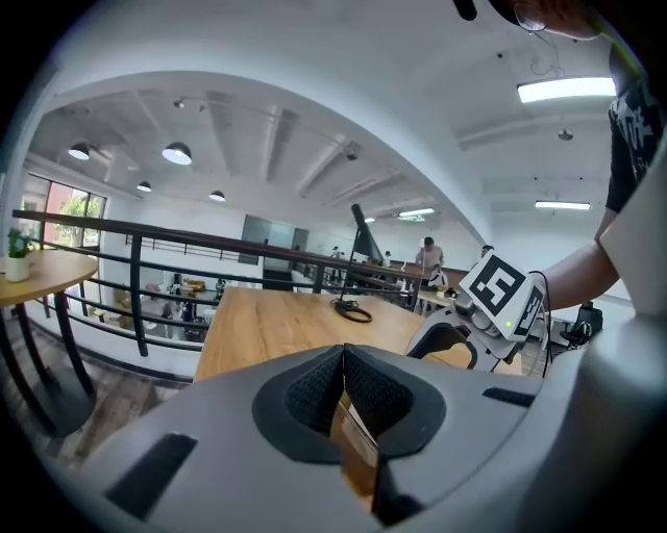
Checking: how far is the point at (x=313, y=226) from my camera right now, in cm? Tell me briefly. Maybe 654 cm.
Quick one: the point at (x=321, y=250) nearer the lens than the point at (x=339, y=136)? Nope.
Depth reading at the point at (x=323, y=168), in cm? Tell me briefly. It's roughly 395 cm from the lens.
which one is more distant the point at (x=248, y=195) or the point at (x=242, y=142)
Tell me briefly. Farther: the point at (x=248, y=195)
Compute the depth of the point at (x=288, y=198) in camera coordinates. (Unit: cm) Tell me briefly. About 585 cm from the camera.
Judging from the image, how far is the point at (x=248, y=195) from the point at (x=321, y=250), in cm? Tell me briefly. About 358 cm apart.
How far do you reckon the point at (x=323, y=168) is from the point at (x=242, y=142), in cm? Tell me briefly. Roughly 229 cm.
